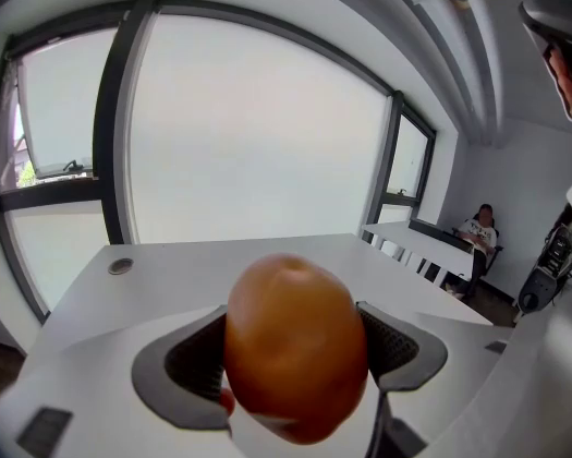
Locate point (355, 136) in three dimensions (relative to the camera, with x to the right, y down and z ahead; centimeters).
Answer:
(46.6, -62.6, 96.6)

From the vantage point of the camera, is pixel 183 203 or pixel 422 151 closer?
pixel 183 203

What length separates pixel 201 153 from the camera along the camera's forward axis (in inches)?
25.95

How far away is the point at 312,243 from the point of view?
554 mm

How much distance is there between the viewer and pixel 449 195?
126.6 cm

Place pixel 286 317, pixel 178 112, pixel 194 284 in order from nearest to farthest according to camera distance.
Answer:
pixel 286 317
pixel 194 284
pixel 178 112

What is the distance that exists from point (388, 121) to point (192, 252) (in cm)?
147.1

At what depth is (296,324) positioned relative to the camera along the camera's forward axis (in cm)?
6.5

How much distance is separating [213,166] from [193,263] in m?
0.516

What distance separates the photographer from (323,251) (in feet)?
1.680

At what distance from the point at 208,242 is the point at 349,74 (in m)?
1.228

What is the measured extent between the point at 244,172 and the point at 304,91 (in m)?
0.553

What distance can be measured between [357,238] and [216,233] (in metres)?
0.691

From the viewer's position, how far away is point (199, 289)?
29.9 centimetres

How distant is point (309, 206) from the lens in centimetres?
103.0

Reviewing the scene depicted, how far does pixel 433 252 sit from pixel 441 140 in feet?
5.097

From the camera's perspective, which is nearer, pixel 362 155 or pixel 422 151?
pixel 362 155

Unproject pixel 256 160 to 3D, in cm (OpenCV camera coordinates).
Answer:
(-14.9, -33.9, 78.0)

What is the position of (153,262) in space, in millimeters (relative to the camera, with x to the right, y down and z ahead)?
(-318, 80, 335)

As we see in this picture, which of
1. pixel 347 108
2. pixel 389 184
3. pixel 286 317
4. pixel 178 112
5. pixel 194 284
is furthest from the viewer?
pixel 389 184

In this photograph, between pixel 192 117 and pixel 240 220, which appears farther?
pixel 240 220

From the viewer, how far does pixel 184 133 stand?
59.4 centimetres

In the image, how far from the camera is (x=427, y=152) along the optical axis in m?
1.346
